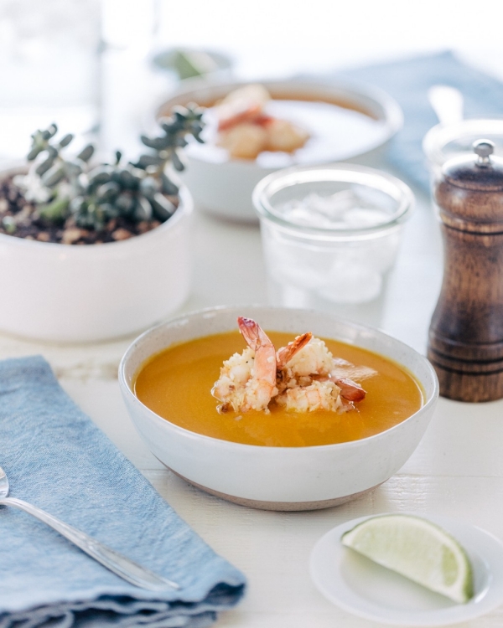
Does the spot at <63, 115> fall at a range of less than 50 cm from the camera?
Nope
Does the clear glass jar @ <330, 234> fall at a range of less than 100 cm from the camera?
Yep
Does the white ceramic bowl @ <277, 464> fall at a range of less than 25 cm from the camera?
Nope
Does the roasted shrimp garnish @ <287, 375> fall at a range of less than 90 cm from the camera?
Yep
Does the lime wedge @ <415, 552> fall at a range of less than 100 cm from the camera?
Yep
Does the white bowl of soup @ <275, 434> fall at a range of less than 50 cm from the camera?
Nope
